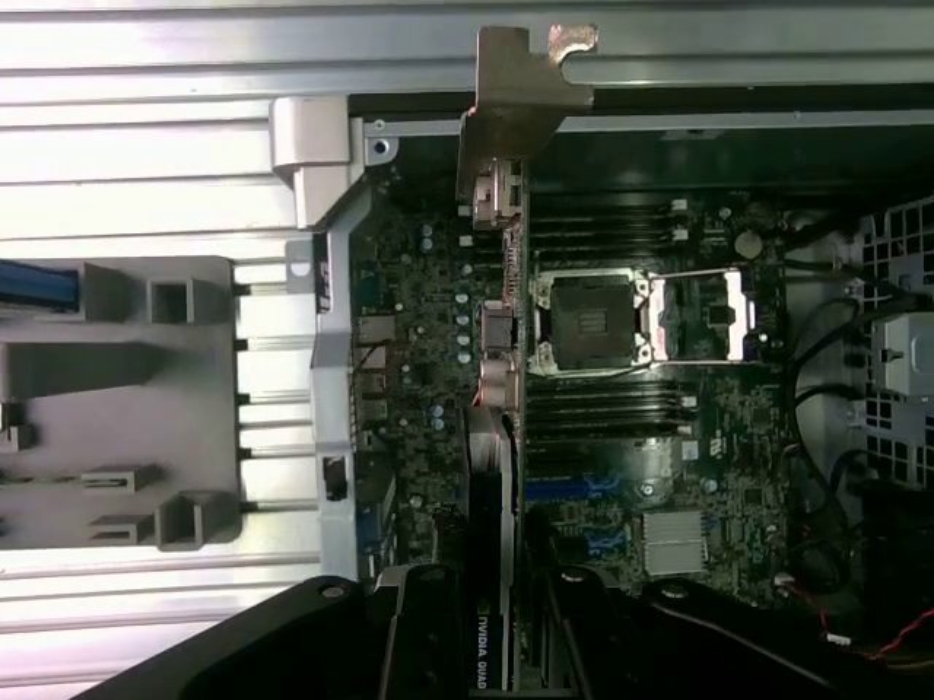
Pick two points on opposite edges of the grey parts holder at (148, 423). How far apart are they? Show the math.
Actual size ≈ 20.0 cm
Opposite edges: (120, 258), (120, 544)
Size in the image = 544 - 258 = 286 px
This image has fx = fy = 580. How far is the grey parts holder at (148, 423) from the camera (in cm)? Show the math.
Distance = focal length · actual size / size in the image = 580 · 20.0 / 286 = 40.6 cm
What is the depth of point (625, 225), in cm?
40.2
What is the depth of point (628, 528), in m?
0.410
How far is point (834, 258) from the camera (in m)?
0.426
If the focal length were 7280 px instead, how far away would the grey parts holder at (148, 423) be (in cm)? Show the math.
Distance = focal length · actual size / size in the image = 7280 · 20.0 / 286 = 509.1 cm
